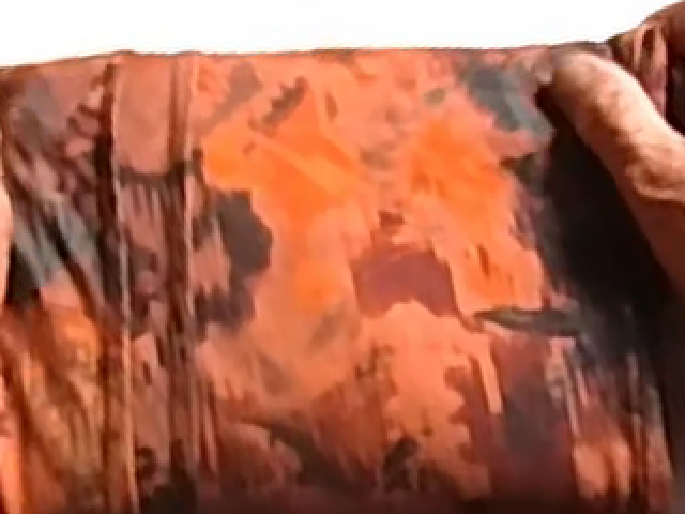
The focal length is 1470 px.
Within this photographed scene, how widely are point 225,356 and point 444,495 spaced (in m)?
0.072

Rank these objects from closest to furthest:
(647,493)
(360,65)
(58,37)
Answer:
(647,493) → (360,65) → (58,37)

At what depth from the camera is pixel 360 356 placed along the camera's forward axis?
41.4cm

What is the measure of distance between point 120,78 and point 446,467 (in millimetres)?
152

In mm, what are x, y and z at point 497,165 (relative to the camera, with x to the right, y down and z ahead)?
(47, -27, 442)

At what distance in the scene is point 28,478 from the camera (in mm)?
418

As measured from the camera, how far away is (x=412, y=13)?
1.614 ft

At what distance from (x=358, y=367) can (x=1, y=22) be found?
0.184m

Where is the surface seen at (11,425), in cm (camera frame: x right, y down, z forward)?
(-9.5, 4.8, 42.4)

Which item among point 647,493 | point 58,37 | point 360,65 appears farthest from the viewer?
point 58,37

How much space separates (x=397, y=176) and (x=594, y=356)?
7.8 centimetres

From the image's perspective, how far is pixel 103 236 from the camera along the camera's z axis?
430 mm

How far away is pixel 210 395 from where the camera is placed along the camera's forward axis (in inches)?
16.31

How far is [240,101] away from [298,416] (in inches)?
3.82

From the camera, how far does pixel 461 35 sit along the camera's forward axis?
1.605ft

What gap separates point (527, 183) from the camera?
443mm

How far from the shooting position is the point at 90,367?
42.1 centimetres

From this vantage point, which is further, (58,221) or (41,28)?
(41,28)

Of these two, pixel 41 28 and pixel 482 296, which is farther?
pixel 41 28

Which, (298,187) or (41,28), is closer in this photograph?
(298,187)

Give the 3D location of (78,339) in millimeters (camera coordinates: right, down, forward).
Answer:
(-76, 24, 425)

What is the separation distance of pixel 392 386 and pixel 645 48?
0.429 feet

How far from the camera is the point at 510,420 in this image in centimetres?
40.8
